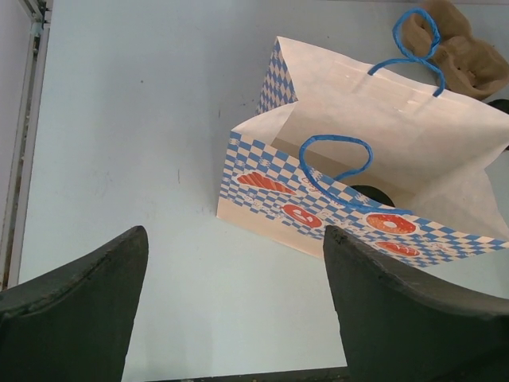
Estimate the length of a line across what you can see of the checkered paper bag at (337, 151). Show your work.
Physical size ≈ 26.4 cm
Edges: (230, 139), (484, 168)
Apparent size = √((484 - 230)² + (168 - 139)²) = 256 px
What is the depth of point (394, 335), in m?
0.082
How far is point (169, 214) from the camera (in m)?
0.566
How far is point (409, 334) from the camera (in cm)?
7.5
